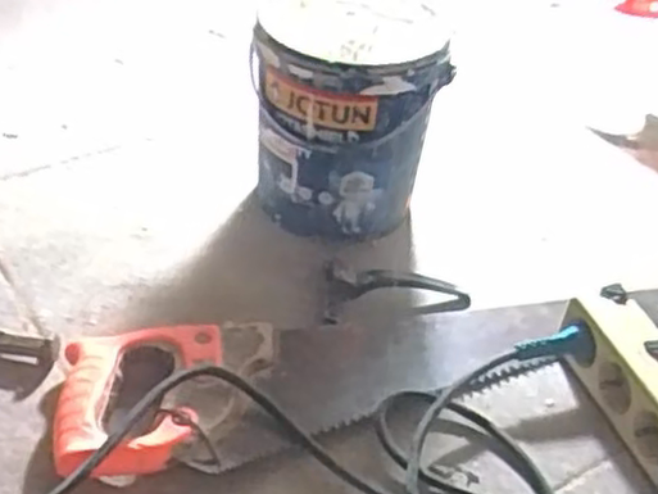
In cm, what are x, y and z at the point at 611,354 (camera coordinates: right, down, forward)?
(19.9, 7.6, 64.7)

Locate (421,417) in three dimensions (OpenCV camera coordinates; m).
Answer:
(0.062, 0.116, 0.617)

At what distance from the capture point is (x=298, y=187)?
75.4cm

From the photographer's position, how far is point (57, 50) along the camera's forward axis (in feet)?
3.199

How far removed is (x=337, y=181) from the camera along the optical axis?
736 mm

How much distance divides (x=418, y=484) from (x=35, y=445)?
251mm

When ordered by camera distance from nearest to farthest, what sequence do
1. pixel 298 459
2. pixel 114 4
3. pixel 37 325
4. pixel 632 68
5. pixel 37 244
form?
pixel 298 459 → pixel 37 325 → pixel 37 244 → pixel 114 4 → pixel 632 68

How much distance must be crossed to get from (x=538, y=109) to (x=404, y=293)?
682mm

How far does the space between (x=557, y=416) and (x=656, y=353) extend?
0.082 metres

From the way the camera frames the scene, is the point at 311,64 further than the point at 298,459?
Yes

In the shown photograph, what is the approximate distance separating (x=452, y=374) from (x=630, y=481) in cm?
13.7

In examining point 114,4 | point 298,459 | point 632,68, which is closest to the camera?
point 298,459

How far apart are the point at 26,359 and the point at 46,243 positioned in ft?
0.419

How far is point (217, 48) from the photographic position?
1080 mm

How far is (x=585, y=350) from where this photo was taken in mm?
664

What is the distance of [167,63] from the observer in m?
1.058

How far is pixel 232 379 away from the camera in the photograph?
0.617 meters

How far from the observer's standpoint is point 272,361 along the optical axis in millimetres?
644

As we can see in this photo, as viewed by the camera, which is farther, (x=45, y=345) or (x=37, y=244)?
(x=37, y=244)

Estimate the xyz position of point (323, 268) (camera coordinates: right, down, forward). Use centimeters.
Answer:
(-0.4, 1.8, 74.2)

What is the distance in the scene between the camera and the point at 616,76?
1293 millimetres

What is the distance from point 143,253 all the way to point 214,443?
21.9 cm

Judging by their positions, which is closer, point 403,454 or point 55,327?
point 403,454
